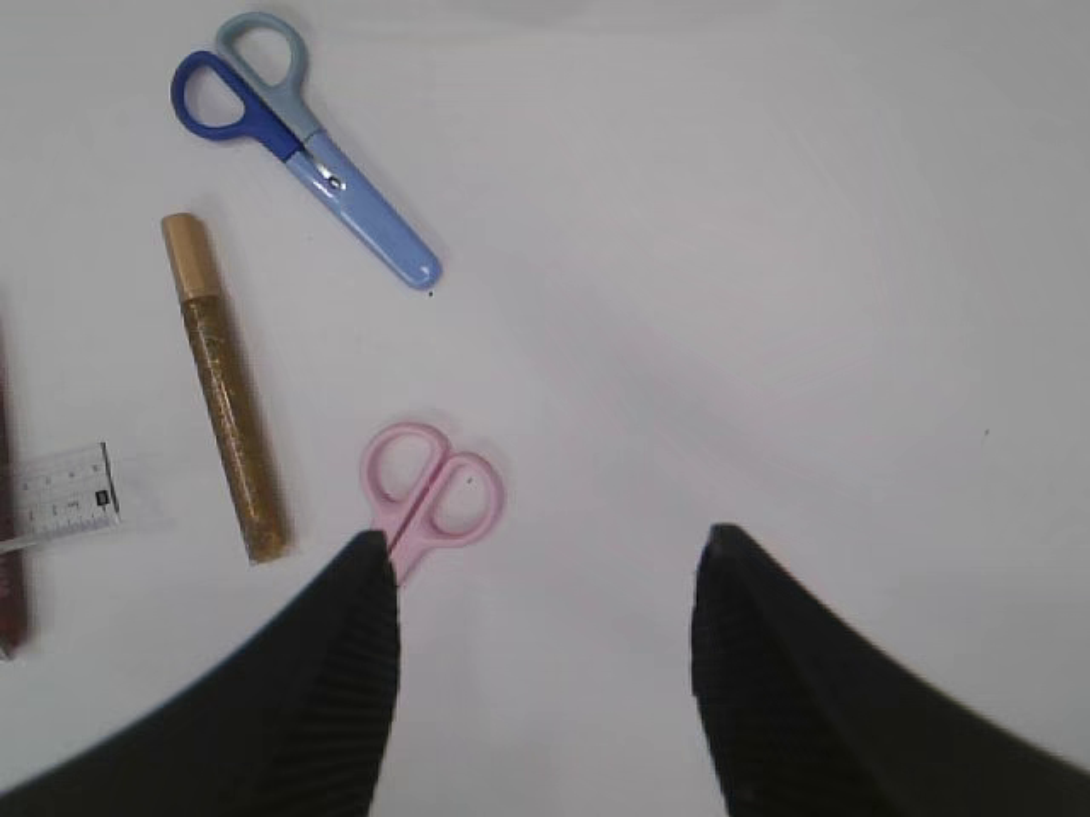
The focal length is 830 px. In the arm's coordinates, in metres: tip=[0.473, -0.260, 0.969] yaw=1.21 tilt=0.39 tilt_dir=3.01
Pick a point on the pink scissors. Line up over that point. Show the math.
Pink scissors: at (406, 519)
Where the gripper would land: (577, 422)
Offset right in the picture: about -0.062 m
Offset up in the picture: about -0.035 m
Picture right, in the arm's axes = (cos(yaw), sin(yaw)) = (cos(1.21), sin(1.21)) = (0.353, 0.936)
Picture up, in the arm's axes = (-sin(yaw), cos(yaw)) = (-0.936, 0.353)
Move = offset right * picture right + offset up * picture up = -0.062 * (0.353, 0.936) + (-0.035) * (-0.936, 0.353) = (0.011, -0.070) m
Goal = tip + move = (0.473, -0.260) + (0.011, -0.070) = (0.484, -0.330) m
Distance to move = sqrt(0.011^2 + (-0.070)^2) = 0.071 m
Lined up before moving (within 0.02 m)? 0.071 >= 0.02, so no
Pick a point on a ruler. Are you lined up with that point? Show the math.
Ruler: at (58, 494)
Where the gripper would land: (577, 422)
Offset right in the picture: about -0.181 m
Offset up in the picture: about -0.024 m
Picture right, in the arm's axes = (cos(yaw), sin(yaw)) = (cos(1.21), sin(1.21)) = (0.353, 0.936)
Picture up, in the arm's axes = (-sin(yaw), cos(yaw)) = (-0.936, 0.353)
Move = offset right * picture right + offset up * picture up = -0.181 * (0.353, 0.936) + (-0.024) * (-0.936, 0.353) = (-0.041, -0.178) m
Goal = tip + move = (0.473, -0.260) + (-0.041, -0.178) = (0.432, -0.438) m
Distance to move = sqrt((-0.041)^2 + (-0.178)^2) = 0.183 m
Lined up (within 0.02 m)? 0.183 >= 0.02, so no
